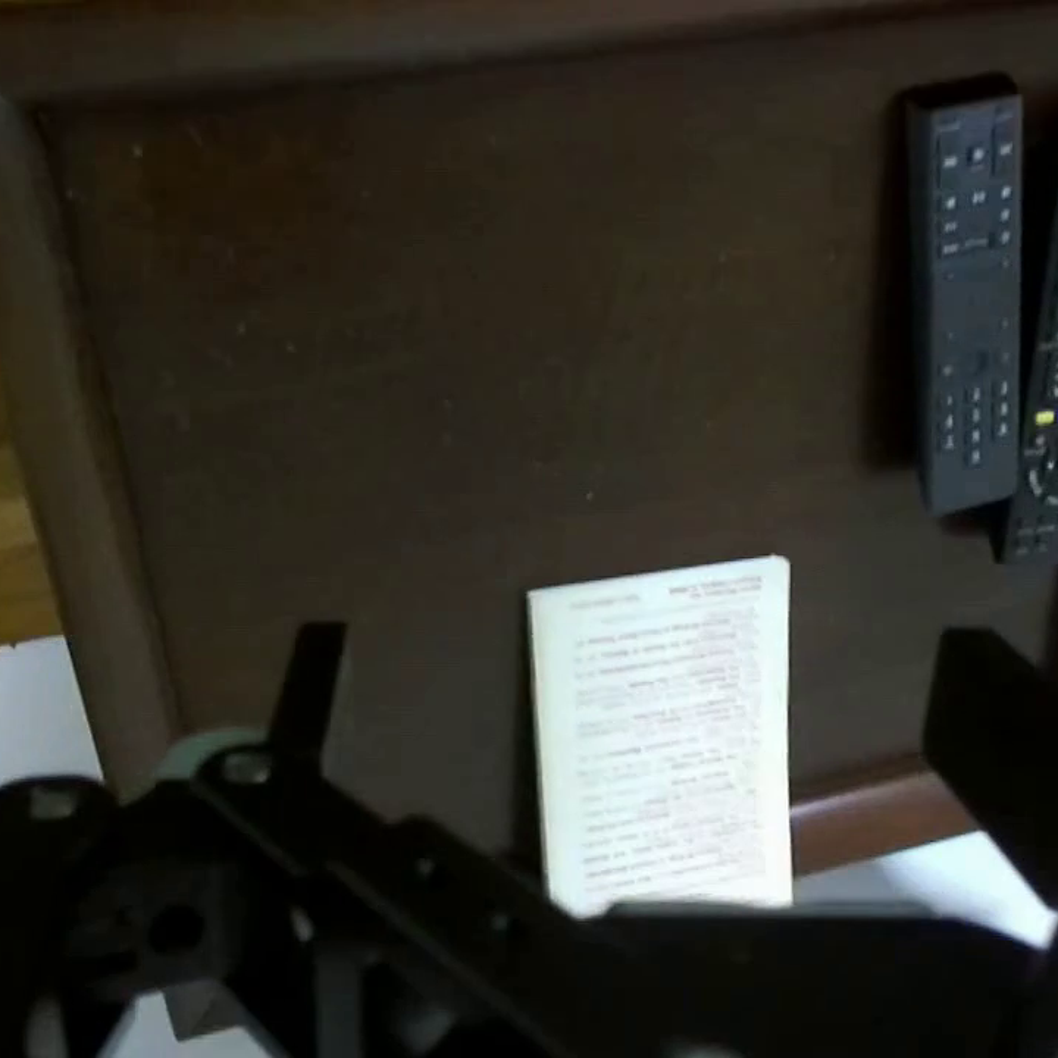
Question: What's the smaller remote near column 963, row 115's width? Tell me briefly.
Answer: My estimate is 0.045m.

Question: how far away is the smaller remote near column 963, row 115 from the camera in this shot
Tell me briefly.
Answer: Around 0.421m.

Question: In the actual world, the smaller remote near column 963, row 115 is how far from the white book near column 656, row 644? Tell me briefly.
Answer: Roughly 0.248m.

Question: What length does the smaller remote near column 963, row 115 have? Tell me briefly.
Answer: About 0.176m, I think.

